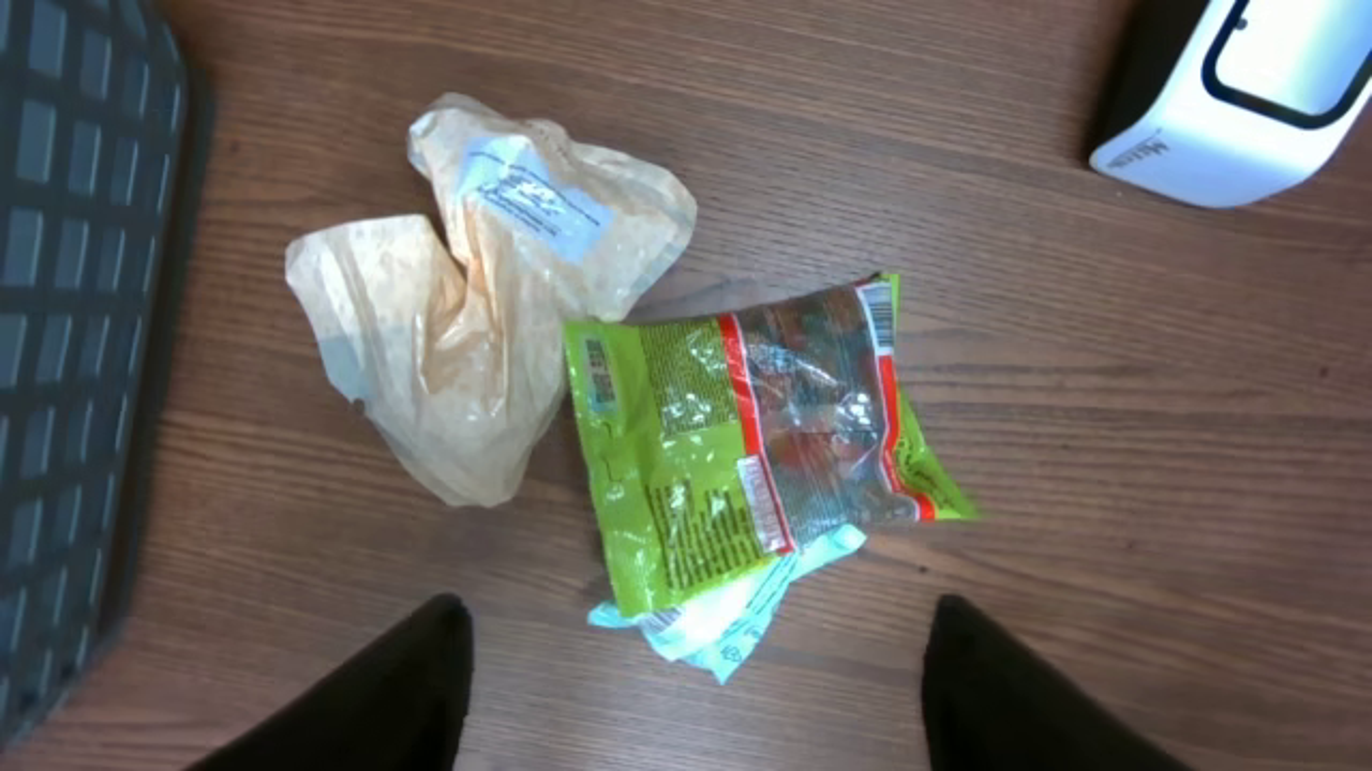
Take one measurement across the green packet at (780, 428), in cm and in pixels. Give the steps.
Physical size: about 16.4 cm
Edge pixels: (590, 473), (905, 399)
Size in the image = sqrt((905 - 590)^2 + (473 - 399)^2) = 324 px
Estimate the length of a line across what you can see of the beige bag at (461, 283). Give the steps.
Physical size: about 16.1 cm
Edge pixels: (369, 417), (565, 133)
Size in the image = sqrt((565 - 369)^2 + (417 - 133)^2) = 345 px
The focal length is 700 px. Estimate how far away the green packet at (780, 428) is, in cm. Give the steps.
Depth = focal length * physical size / size in the image = 700 * 16.4 / 324 = 35.4 cm
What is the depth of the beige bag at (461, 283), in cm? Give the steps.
Depth = focal length * physical size / size in the image = 700 * 16.1 / 345 = 32.7 cm
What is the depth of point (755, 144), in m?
0.37
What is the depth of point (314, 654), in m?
0.37
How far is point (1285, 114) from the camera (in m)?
0.31
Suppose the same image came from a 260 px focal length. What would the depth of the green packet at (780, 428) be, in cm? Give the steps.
Depth = focal length * physical size / size in the image = 260 * 16.4 / 324 = 13.2 cm
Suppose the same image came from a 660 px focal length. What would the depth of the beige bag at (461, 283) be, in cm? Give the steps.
Depth = focal length * physical size / size in the image = 660 * 16.1 / 345 = 30.8 cm
